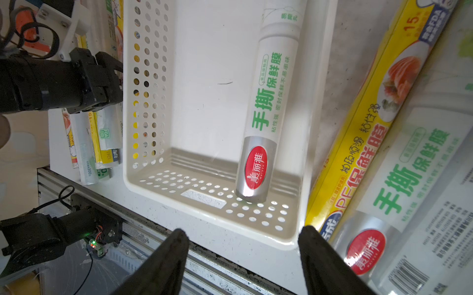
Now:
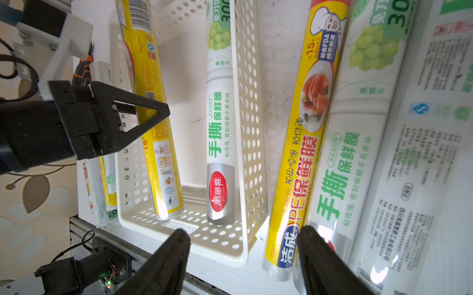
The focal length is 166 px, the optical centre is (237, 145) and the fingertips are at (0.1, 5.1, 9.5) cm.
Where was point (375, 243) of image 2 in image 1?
[429, 241]
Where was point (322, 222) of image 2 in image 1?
[377, 214]
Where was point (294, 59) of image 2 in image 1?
[367, 33]
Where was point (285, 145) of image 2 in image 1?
[348, 131]
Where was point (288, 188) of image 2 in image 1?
[342, 177]
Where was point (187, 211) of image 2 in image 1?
[205, 182]
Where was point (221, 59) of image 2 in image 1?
[289, 11]
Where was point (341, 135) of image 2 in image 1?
[426, 131]
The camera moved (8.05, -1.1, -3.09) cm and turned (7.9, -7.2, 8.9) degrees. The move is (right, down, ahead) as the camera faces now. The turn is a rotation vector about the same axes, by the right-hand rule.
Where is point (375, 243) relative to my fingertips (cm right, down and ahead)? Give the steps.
Match in image 1: (429, 241)
Lens distortion: small
Without the rotation = (429, 241) rotated by (-7.9, 7.2, -8.9) degrees = (530, 254)
Shift in x = 530 − 375 = 155 px
Pixels from centre = 530 − 237 = 293 px
Depth = (focal length × move right − pixels from centre × move ahead) / shift = (166 × 8.05 − 293 × (-3.09)) / 155 = (1336.3 − (-905.37)) / 155 = 2241.67 / 155 = 14.5 cm
Right of the camera ≈ 12.1 cm
Down from the camera ≈ 8.1 cm
Offset = (right, down, depth) − fingertips = (12.1, 8.1, 14.5) − (0.1, 5.1, 9.5) = (12.0, 3.0, 5.0) cm
Between the fingers? no
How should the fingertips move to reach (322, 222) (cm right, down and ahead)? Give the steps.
Match in image 1: (377, 214)
Lens distortion: small
Without the rotation = (377, 214) rotated by (-7.9, 7.2, -8.9) degrees = (442, 225)
Shift in x = 442 − 322 = 120 px
Pixels from centre = 442 − 237 = 205 px
Depth = (focal length × move right − pixels from centre × move ahead) / shift = (166 × 8.05 − 205 × (-3.09)) / 120 = (1336.3 − (-633.45)) / 120 = 1969.75 / 120 = 16.4 cm
Right of the camera ≈ 8.4 cm
Down from the camera ≈ 7.1 cm
Offset = (right, down, depth) − fingertips = (8.4, 7.1, 16.4) − (0.1, 5.1, 9.5) = (8.3, 2.0, 6.9) cm
Between the fingers? no
